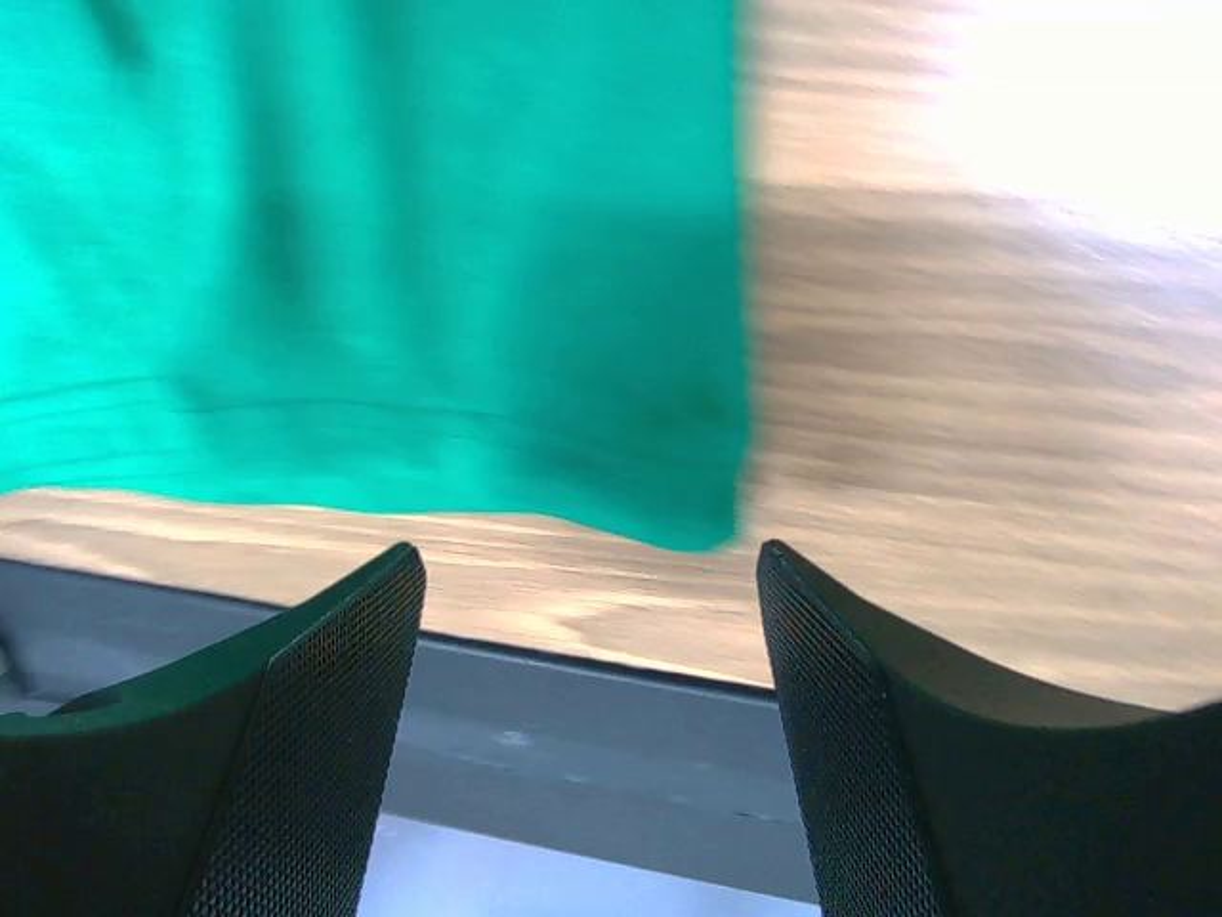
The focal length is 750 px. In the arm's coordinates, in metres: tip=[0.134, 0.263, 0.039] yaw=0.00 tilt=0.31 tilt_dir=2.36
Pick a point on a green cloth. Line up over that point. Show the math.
Green cloth: at (384, 256)
Going straight down, the gripper lands at: (617, 472)
Gap right in the image ≈ -0.046 m
Gap up in the image ≈ 0.049 m
Image right, in the arm's axes = (cos(yaw), sin(yaw)) = (cos(0.00), sin(0.00)) = (1.000, 0.000)
Image up, in the arm's axes = (-sin(yaw), cos(yaw)) = (0.000, 1.000)
Move = gap right · image right + gap up · image up = -0.046 · (1.000, 0.000) + 0.049 · (0.000, 1.000) = (-0.046, 0.049) m
Goal = tip + move = (0.134, 0.263) + (-0.046, 0.049) = (0.088, 0.312) m
Length of the move = √((-0.046)² + 0.049²) = 0.067 m
Already lined up (within 0.02 m)? 0.067 ≥ 0.02, so no
